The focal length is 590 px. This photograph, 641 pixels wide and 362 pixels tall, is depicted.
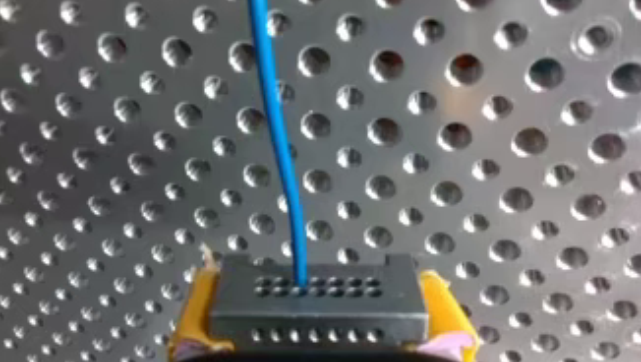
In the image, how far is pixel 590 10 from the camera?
0.475ft

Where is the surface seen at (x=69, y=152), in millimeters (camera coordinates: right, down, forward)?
(-85, -10, 200)

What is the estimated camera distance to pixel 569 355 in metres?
0.210

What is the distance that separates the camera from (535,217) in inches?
7.11

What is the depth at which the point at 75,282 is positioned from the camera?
241mm

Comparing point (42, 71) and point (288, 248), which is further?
point (288, 248)

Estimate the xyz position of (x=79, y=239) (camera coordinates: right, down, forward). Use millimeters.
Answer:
(-92, 22, 224)

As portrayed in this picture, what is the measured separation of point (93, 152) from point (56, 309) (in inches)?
3.76

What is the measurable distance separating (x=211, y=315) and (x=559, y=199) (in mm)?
114

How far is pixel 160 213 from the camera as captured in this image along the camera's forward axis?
0.211 m

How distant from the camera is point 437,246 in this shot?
197 mm

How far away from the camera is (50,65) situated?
0.598 feet

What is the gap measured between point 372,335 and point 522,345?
0.123m

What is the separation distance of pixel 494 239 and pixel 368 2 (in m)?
0.084

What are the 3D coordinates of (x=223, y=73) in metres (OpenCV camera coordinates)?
(-0.028, -0.031, 0.172)

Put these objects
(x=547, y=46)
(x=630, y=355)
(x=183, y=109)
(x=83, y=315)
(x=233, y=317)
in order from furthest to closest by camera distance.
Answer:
(x=83, y=315) → (x=630, y=355) → (x=183, y=109) → (x=547, y=46) → (x=233, y=317)

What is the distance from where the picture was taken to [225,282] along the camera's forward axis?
11.8 centimetres

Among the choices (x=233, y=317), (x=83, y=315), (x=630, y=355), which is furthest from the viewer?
(x=83, y=315)

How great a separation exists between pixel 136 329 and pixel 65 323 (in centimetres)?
3.4

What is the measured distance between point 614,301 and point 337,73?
117mm

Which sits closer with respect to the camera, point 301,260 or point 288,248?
point 301,260

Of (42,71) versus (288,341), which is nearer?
(288,341)

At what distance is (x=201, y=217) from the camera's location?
0.208m
